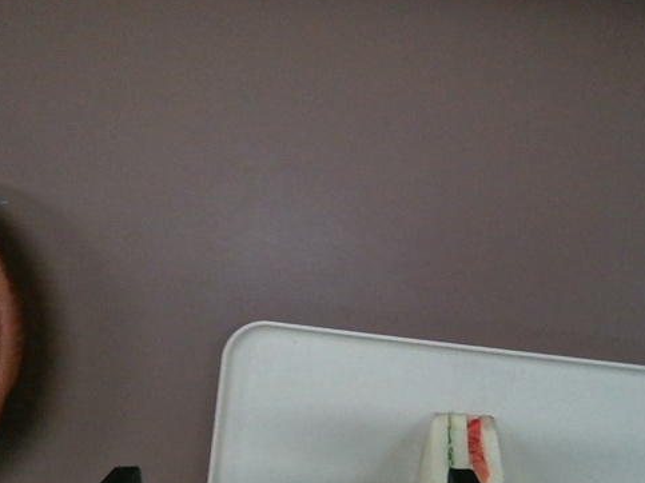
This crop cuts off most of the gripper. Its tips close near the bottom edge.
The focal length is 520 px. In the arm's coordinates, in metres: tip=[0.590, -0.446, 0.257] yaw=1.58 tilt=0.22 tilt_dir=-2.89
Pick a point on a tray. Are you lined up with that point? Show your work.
Tray: pixel (323, 412)
Spot straight below the gripper: (338, 391)
Offset right in the image ~ -0.012 m
Offset up in the image ~ -0.018 m
Image right, in the arm's axes = (cos(yaw), sin(yaw)) = (cos(1.58), sin(1.58)) = (-0.009, 1.000)
Image up, in the arm's axes = (-sin(yaw), cos(yaw)) = (-1.000, -0.009)
Move = offset right * image right + offset up * image up = -0.012 * (-0.009, 1.000) + (-0.018) * (-1.000, -0.009) = (0.018, -0.012) m
New position = tip + move = (0.590, -0.446) + (0.018, -0.012) = (0.608, -0.458) m
Length of the move = sqrt(0.018**2 + (-0.012)**2) = 0.022 m
Lined up (within 0.02 m)? 0.022 >= 0.02, so no
